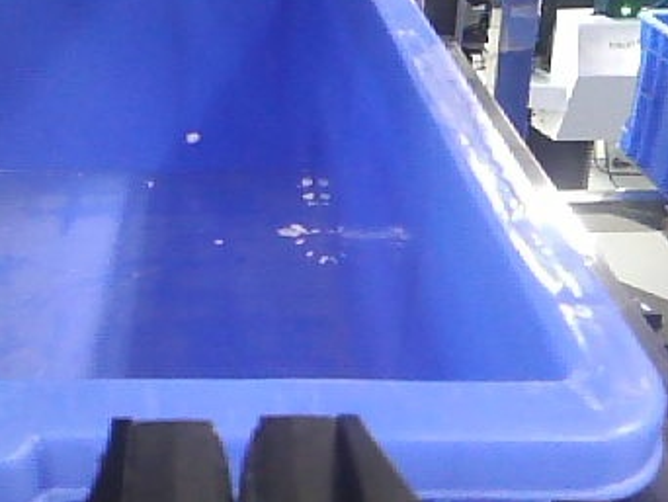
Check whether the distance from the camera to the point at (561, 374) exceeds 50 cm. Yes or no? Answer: no
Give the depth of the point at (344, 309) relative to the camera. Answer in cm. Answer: Maybe 50.6 cm.
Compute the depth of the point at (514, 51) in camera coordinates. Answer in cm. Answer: 98.6 cm.
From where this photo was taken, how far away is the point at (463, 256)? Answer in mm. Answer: Estimated at 276 mm.
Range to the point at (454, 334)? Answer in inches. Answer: I'd estimate 11.5 in.
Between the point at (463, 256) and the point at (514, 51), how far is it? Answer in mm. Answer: About 751 mm.
